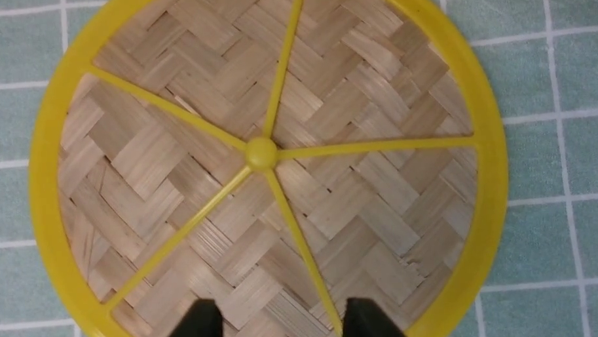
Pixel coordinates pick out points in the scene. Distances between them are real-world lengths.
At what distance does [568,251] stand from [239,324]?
0.516ft

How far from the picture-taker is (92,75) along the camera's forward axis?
275mm

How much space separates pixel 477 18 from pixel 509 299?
0.14 meters

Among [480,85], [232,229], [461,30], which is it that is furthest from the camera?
[461,30]

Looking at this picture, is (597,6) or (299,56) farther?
(597,6)

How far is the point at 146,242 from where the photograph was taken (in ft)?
0.84

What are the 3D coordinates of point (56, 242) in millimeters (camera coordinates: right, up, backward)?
(-111, -34, -265)

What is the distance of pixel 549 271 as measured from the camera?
0.28 meters

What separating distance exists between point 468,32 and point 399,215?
0.339 ft

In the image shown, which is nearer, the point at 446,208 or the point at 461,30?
the point at 446,208

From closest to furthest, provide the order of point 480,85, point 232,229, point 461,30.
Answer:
1. point 232,229
2. point 480,85
3. point 461,30

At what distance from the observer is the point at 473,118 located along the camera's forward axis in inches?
10.73

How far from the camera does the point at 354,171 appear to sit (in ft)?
0.85

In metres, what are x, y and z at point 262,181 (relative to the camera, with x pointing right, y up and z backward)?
(-0.016, -0.006, -0.254)

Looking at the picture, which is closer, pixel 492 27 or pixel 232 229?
pixel 232 229

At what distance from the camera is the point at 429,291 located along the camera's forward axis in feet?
0.85

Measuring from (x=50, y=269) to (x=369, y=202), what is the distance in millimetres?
147

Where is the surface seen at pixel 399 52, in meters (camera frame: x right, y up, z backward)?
(0.046, 0.053, -0.274)

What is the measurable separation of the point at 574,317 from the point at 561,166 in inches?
2.77

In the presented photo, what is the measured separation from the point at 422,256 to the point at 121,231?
0.436ft

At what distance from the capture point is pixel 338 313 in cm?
25.1

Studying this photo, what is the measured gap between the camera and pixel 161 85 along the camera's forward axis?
268 millimetres

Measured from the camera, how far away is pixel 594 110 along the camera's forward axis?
0.29m
